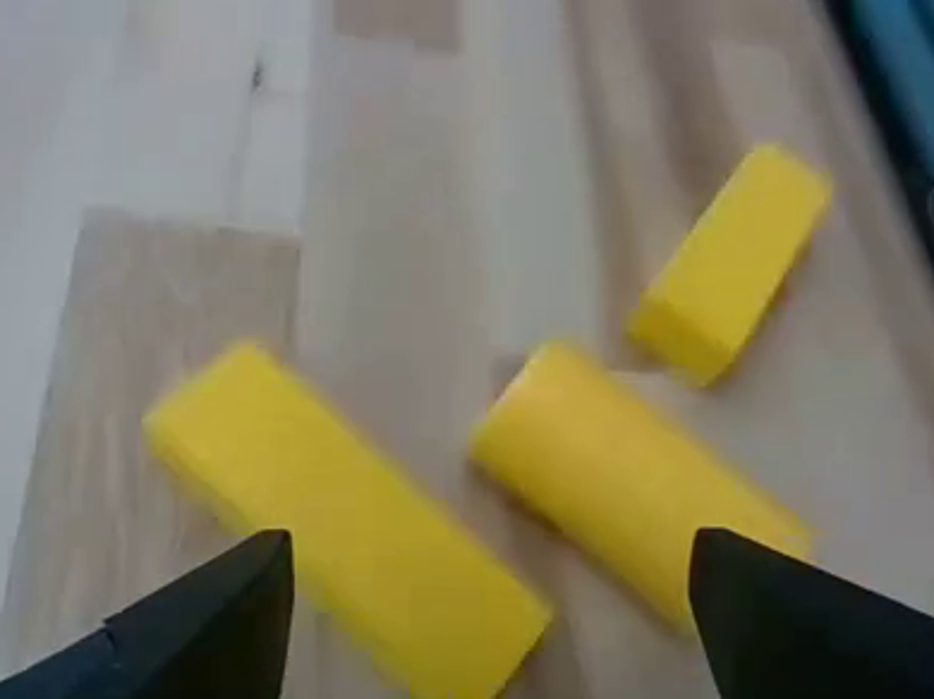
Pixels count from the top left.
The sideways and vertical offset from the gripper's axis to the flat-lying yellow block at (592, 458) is 0.8 inches to the right and 0.2 inches up.
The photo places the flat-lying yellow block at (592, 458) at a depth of 5.4 inches.
